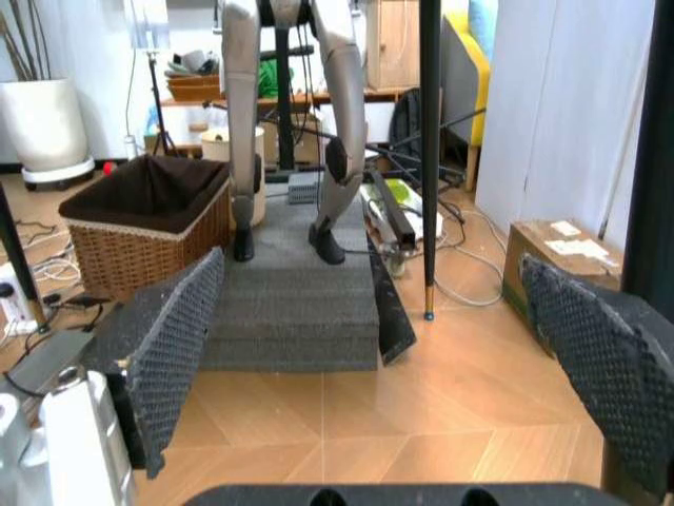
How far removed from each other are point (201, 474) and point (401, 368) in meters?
0.538

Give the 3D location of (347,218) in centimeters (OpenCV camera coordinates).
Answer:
(6.0, -10.4, 144.3)

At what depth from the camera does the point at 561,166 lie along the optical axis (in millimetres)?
1190

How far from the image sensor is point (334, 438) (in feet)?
2.581

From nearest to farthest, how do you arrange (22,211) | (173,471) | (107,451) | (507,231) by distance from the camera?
(107,451) → (173,471) → (507,231) → (22,211)

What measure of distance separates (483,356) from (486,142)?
1.033 meters

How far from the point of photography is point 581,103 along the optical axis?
1.089m

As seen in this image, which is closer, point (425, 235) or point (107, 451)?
point (107, 451)

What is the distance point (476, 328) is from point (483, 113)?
112.7 centimetres

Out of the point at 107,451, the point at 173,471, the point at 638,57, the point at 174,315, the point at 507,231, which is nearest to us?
the point at 107,451

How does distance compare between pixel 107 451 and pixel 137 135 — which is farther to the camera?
pixel 137 135

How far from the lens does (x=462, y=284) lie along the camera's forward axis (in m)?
1.261

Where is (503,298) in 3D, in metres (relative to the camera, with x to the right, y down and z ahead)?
(0.601, 0.125, 1.183)

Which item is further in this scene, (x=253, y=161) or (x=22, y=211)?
(x=22, y=211)

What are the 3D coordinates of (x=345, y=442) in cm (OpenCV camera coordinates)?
(3.0, 32.9, 77.6)

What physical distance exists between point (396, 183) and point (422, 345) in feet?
3.294

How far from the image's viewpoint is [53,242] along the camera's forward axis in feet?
5.302

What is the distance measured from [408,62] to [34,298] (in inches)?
80.83

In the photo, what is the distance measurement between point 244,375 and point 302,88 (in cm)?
170.6

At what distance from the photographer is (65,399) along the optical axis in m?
0.062

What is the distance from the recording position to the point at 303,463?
2.429ft

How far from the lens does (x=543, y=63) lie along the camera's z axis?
1.262 metres

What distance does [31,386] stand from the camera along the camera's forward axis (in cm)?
86.8
